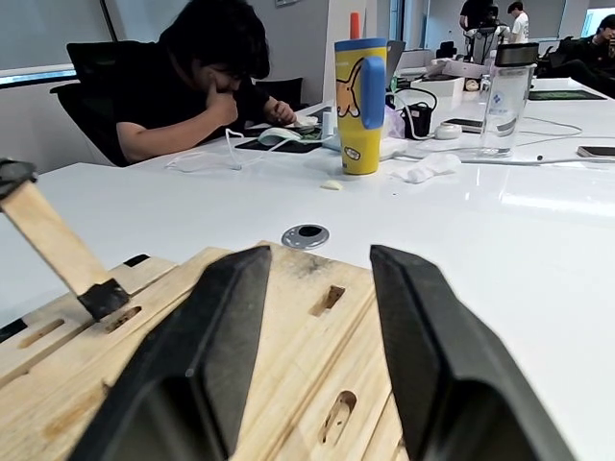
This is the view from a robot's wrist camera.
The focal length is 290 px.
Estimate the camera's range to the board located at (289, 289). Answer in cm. 23.6
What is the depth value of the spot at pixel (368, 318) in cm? 20.5
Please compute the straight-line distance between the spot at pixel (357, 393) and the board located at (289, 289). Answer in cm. 9.8
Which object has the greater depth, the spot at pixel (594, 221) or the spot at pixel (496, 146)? spot at pixel (496, 146)
